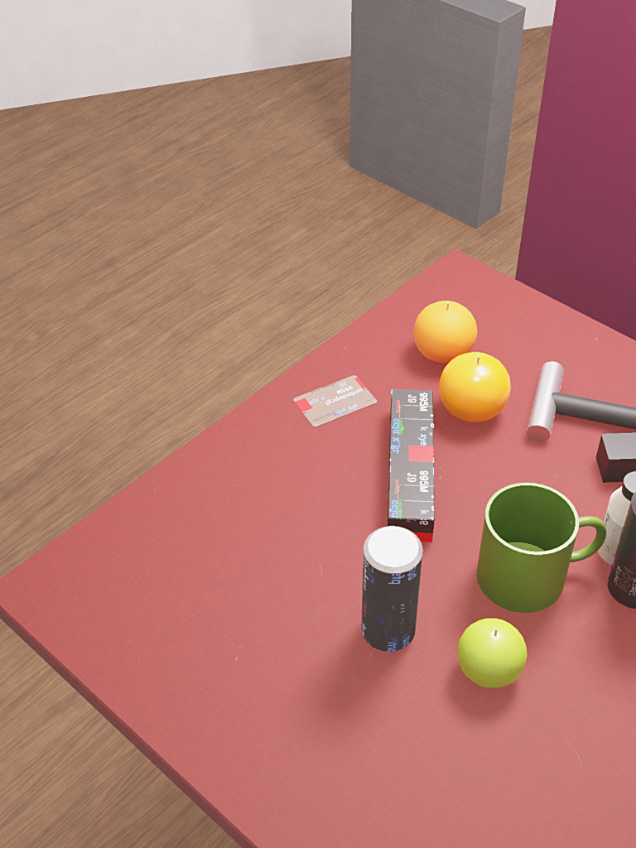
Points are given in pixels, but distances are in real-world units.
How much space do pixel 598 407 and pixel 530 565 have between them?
29.5 cm

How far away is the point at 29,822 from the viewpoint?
1.789 metres

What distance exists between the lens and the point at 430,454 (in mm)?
1199

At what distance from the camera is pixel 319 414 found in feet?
4.249

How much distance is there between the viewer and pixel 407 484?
1.168 m

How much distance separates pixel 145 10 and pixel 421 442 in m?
2.495

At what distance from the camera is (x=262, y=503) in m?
1.202

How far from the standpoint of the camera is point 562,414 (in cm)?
128.0

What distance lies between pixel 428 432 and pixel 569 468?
0.536 ft

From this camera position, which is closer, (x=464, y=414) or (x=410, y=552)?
(x=410, y=552)

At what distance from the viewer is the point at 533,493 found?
1.098 meters

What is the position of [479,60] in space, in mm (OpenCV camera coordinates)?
(378, -855, 2597)

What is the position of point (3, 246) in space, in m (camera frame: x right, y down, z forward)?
(-0.818, -0.463, 2.878)

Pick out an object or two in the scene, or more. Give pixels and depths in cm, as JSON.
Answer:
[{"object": "can", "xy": [390, 588], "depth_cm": 99.0}, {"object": "hammer", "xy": [570, 406], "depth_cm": 127.1}]

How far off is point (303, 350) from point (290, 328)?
8.6cm

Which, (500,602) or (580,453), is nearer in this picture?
(500,602)

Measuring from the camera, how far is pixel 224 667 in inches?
41.67
